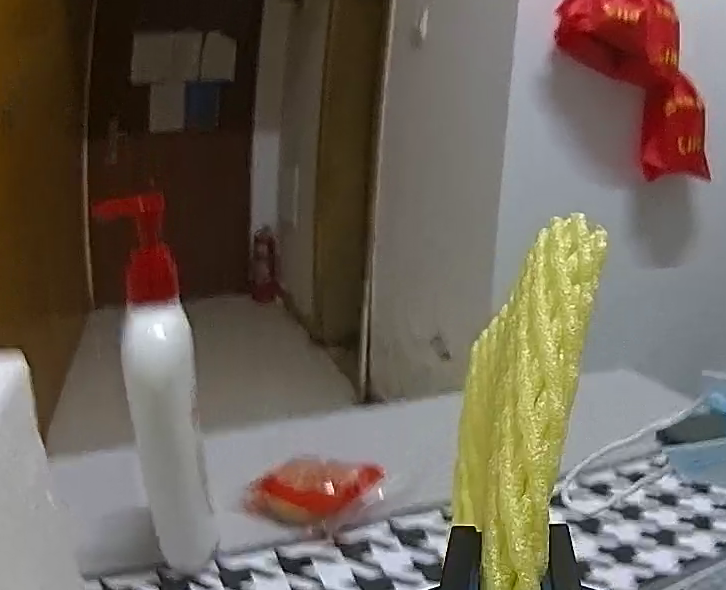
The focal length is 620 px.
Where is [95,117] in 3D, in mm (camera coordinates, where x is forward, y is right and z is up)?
(3388, -1656, 1094)

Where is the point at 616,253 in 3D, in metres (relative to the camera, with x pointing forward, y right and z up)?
(1.491, 0.645, 0.118)

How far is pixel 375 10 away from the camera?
2.360 meters

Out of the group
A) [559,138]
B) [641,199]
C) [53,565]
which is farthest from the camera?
[641,199]

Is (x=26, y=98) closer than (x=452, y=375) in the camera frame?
No

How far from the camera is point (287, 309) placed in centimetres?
359.8

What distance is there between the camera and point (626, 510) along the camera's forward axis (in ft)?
1.196

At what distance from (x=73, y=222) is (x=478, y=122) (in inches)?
97.62

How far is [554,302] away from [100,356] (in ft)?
10.125

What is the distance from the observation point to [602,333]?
1538mm

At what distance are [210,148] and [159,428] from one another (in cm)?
361.2

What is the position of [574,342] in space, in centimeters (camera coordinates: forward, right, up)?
(12.4, 4.4, -1.0)

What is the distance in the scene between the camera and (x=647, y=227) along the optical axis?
1504 millimetres

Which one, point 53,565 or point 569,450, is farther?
point 569,450

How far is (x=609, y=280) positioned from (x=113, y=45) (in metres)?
3.207

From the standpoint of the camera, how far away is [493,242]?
4.601 ft

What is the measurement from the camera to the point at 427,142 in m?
1.730

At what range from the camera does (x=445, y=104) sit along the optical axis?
1.611 metres

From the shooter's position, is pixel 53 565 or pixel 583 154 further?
pixel 583 154

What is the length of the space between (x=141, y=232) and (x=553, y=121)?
1236 millimetres

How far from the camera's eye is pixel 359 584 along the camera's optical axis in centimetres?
30.8

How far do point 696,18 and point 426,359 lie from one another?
1259 mm

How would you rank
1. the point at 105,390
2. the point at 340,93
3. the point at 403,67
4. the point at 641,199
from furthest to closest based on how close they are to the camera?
1. the point at 340,93
2. the point at 105,390
3. the point at 403,67
4. the point at 641,199
